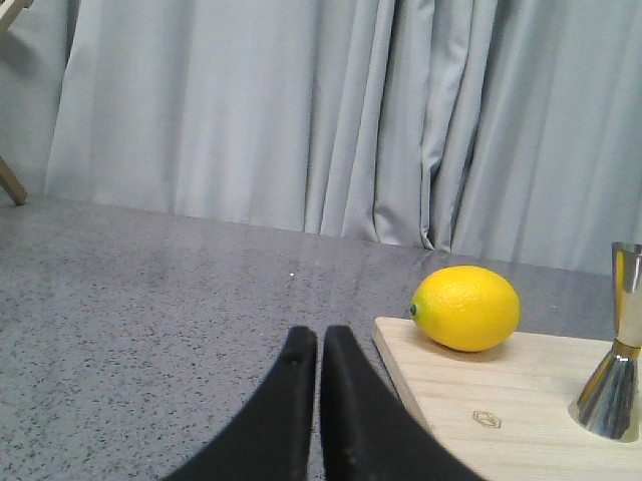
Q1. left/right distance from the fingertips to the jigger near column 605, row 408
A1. Probably 17.8 cm to the right.

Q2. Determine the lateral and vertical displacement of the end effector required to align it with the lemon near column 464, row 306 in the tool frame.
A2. Move the gripper 10.8 cm to the right and 11.4 cm down.

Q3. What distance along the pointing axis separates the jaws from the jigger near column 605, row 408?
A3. Something like 14.8 cm.

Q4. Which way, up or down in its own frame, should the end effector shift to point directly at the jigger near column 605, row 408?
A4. Go down.

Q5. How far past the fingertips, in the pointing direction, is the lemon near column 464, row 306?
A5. That'd be 21.8 cm.

